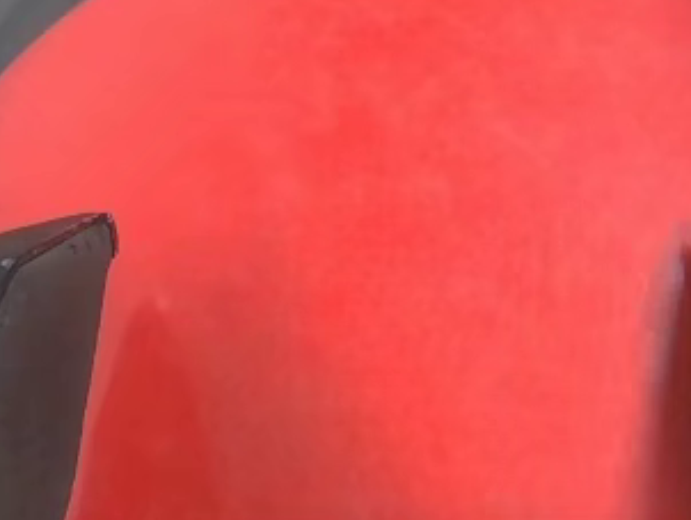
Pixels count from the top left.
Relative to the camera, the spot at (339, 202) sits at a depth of 12 cm.
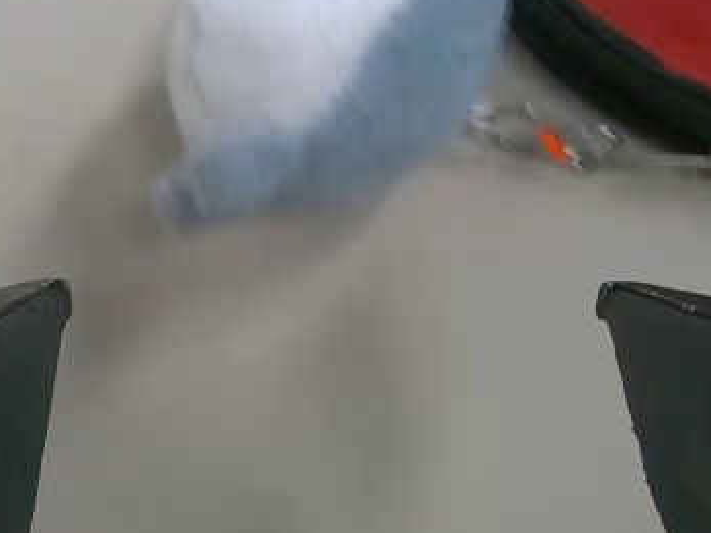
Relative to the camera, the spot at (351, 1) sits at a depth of 16 cm.
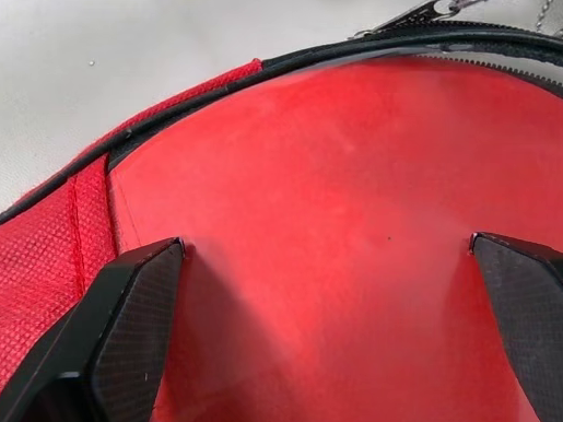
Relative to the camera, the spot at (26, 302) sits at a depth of 10 cm.
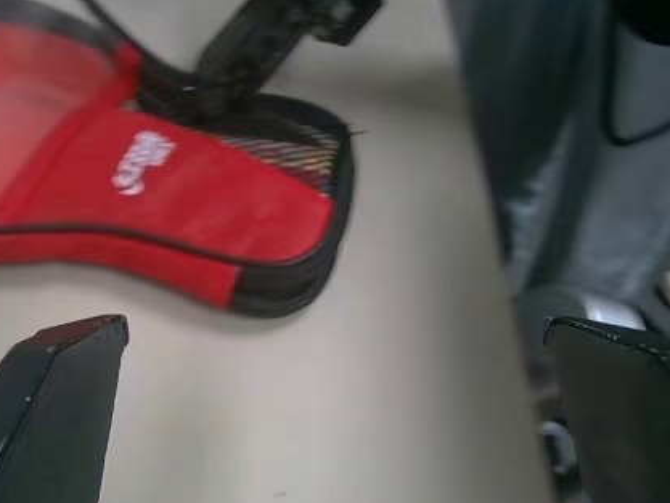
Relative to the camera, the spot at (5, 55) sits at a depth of 28 cm.
